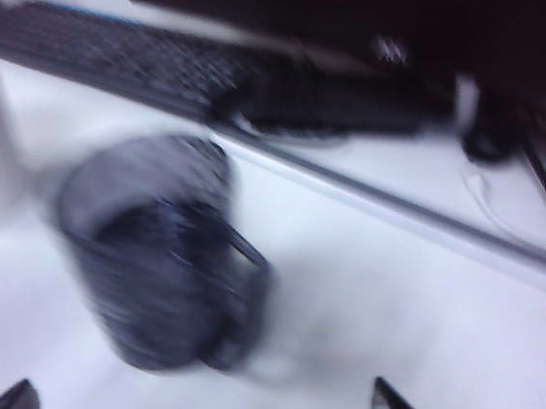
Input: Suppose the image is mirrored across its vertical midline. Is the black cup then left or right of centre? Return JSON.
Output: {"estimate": "right"}
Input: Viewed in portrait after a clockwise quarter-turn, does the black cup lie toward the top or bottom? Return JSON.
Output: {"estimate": "top"}
